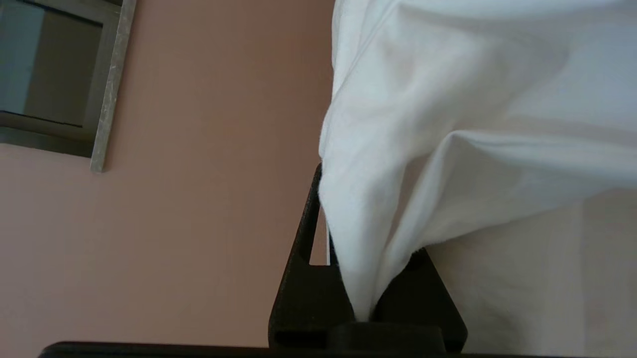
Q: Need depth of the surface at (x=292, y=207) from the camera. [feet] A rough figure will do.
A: Roughly 5 feet.
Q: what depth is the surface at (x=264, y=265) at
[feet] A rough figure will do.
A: Roughly 5 feet.
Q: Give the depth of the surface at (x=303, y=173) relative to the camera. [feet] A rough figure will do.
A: Roughly 5 feet.
